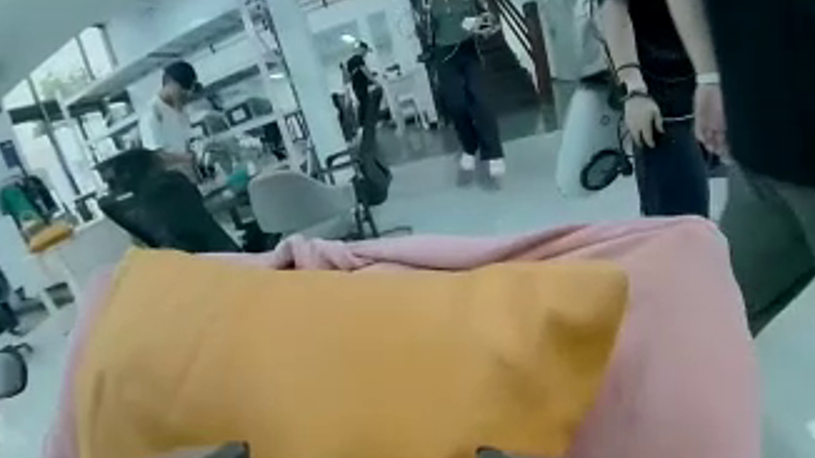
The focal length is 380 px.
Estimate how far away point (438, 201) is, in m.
2.951
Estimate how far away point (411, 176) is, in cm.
322.6
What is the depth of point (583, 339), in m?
0.125
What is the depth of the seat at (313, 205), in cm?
160.2
